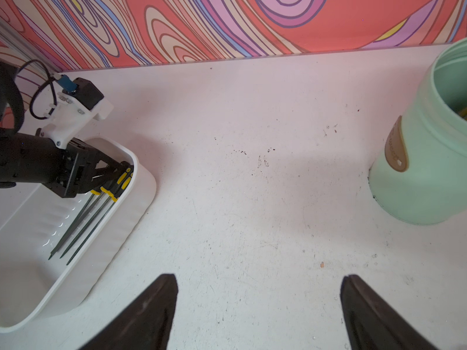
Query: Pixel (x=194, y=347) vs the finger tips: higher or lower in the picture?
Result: Lower
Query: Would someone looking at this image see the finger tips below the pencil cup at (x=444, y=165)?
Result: Yes
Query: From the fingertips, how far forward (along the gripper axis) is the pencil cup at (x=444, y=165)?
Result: Roughly 3.2 inches
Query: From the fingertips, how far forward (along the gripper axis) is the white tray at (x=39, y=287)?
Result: Roughly 5.2 inches
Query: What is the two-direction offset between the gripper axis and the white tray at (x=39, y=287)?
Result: Left: 13.7 inches, down: 7.6 inches
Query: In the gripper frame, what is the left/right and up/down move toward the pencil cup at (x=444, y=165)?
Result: Right: 5.6 inches, up: 1.0 inches
